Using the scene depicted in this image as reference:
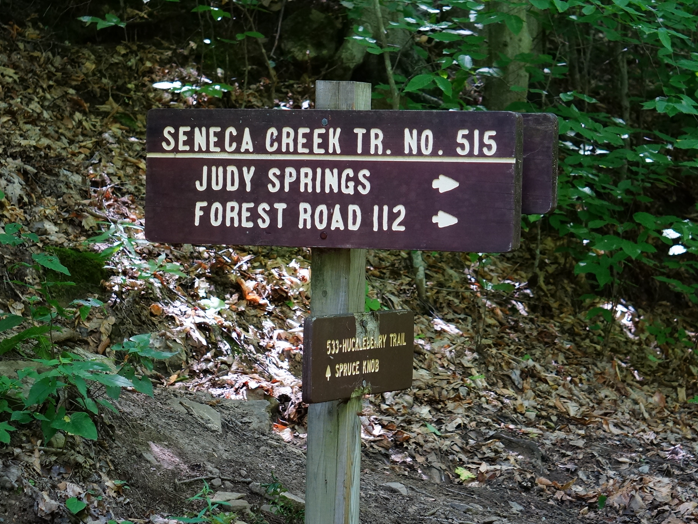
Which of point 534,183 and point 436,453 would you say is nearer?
point 534,183

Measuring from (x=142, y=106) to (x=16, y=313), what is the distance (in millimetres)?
3265

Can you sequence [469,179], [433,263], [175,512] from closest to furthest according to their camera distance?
[469,179], [175,512], [433,263]

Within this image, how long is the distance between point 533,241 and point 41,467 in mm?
5712

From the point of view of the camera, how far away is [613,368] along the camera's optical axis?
22.3ft

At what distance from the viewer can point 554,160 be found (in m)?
2.47

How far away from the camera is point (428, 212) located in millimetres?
2409

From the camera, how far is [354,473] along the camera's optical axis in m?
2.60

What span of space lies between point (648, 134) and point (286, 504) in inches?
246

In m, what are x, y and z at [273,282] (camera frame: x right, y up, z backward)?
(-0.57, -0.16, -5.97)

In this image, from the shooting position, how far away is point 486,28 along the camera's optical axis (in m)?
7.57

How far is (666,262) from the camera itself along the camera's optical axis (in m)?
6.72

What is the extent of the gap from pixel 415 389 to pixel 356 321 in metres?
3.04

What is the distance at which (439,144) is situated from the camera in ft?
7.90

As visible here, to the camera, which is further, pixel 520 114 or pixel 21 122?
pixel 21 122

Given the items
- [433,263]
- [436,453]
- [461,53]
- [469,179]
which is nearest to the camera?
[469,179]

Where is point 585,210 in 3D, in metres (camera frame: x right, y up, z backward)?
(2.07, 0.45, -6.95)

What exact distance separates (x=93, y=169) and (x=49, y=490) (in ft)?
11.5

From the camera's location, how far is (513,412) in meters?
5.57

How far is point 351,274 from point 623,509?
9.34ft

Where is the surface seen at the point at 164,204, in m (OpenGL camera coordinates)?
(-0.59, 0.18, -2.54)

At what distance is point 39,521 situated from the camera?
9.67ft

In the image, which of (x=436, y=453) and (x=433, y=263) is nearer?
(x=436, y=453)
